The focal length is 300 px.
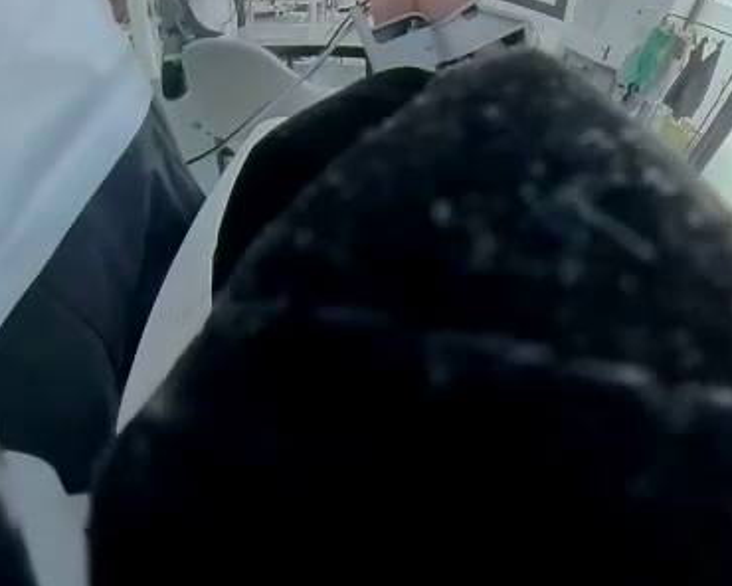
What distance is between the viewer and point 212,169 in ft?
5.32

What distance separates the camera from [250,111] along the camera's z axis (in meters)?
0.72

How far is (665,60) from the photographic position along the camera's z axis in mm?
1360

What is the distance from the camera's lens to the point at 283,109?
27.82 inches

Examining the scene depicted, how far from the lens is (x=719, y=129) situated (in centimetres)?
120.7

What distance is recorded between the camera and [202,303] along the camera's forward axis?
18.0 cm

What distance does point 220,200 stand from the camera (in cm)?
23.7

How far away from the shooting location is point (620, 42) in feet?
6.04

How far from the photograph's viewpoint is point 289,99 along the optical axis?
26.92 inches

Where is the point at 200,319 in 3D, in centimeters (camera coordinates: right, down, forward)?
(-9.6, 1.5, 17.4)

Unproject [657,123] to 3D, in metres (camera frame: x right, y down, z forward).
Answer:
(2.888, -1.876, 1.905)

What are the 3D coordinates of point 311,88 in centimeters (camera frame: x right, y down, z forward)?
(-15.6, -48.6, 66.9)
